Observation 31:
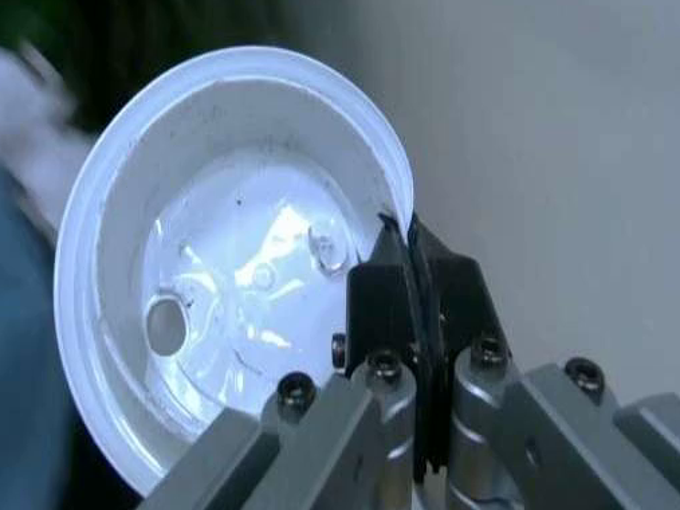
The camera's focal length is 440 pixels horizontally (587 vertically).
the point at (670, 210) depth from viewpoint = 22 cm
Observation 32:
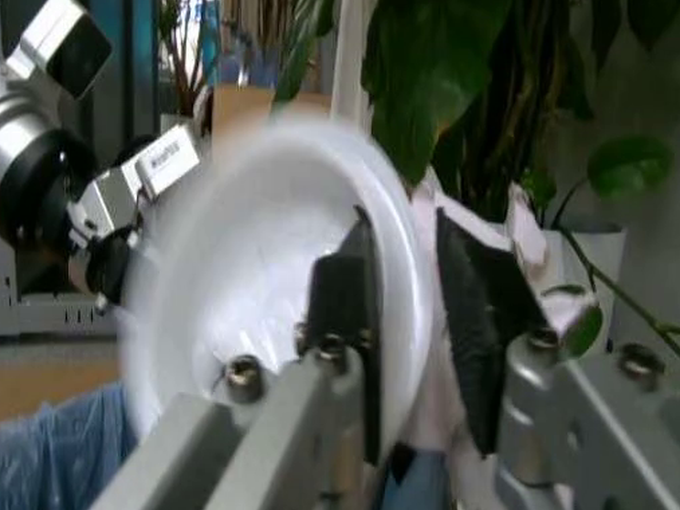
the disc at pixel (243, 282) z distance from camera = 16 cm
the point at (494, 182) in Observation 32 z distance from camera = 52 cm
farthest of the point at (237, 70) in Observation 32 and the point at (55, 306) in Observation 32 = The point at (237, 70) in Observation 32
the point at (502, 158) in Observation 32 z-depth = 52 cm
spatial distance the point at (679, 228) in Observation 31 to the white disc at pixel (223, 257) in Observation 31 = 24 cm
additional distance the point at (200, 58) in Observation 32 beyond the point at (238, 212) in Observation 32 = 207 cm
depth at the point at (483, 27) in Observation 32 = 43 cm
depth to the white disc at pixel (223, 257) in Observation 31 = 16 cm
